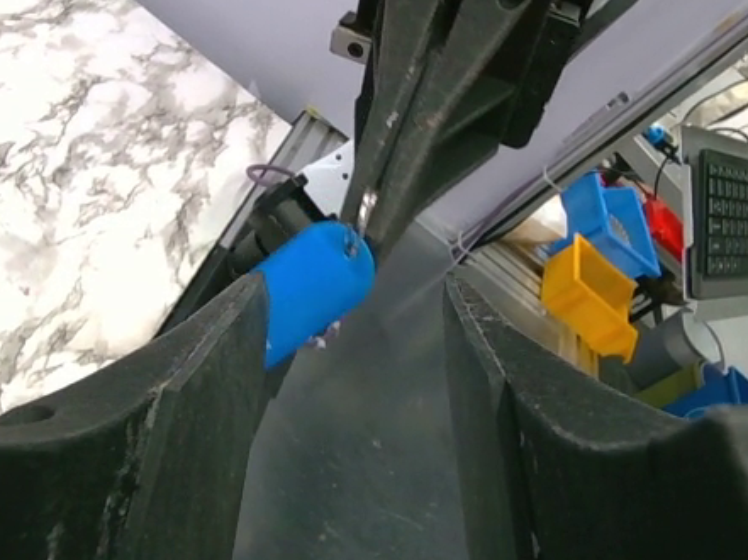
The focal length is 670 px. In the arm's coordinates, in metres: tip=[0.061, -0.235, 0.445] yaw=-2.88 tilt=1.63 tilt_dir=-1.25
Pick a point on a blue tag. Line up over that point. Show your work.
Blue tag: at (316, 285)
Spot straight below the gripper: (291, 343)
Offset right in the picture ≈ -0.002 m
Offset up in the picture ≈ 0.010 m
Picture right, in the arm's axes = (cos(yaw), sin(yaw)) = (cos(-2.88), sin(-2.88)) = (-0.966, -0.259)
Picture up, in the arm's axes = (-sin(yaw), cos(yaw)) = (0.259, -0.966)
Move = offset right · picture right + offset up · picture up = -0.002 · (-0.966, -0.259) + 0.010 · (0.259, -0.966) = (0.005, -0.009) m
New position = tip + move = (0.061, -0.235) + (0.005, -0.009) = (0.066, -0.244) m
Distance to move = √(0.005² + (-0.009)²) = 0.010 m
Lined up to begin with (within 0.02 m)? 0.010 < 0.02, so yes
